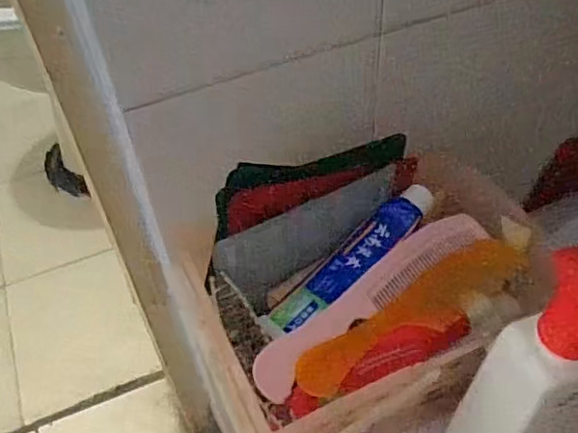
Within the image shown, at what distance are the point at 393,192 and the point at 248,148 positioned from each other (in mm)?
125

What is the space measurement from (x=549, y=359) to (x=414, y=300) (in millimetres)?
121

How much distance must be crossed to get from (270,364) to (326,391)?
1.61 inches

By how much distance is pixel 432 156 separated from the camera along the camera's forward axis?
735 mm

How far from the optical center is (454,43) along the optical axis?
0.701 metres

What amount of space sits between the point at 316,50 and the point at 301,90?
0.037 metres

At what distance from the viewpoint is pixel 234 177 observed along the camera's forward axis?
0.401 meters

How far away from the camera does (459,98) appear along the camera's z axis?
707mm

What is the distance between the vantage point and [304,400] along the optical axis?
0.372m

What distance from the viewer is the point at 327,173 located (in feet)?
1.429

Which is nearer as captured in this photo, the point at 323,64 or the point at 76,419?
the point at 323,64

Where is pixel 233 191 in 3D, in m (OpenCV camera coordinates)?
(-0.038, -0.017, 0.401)

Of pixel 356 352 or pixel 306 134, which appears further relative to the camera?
pixel 306 134

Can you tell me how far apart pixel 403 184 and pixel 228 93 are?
0.519 ft

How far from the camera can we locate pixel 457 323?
40.6cm

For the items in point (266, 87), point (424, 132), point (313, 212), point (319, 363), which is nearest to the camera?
point (319, 363)

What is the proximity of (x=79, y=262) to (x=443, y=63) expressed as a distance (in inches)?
29.83

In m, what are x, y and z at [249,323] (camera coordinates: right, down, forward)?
(-0.028, 0.075, 0.403)

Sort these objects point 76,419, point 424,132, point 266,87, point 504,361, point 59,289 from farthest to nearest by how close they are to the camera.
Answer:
point 59,289 > point 76,419 > point 424,132 > point 266,87 > point 504,361

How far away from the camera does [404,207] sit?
459mm

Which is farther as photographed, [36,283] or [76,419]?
[36,283]

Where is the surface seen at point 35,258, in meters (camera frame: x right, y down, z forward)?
(-0.482, 0.081, 1.100)

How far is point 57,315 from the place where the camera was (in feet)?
3.416
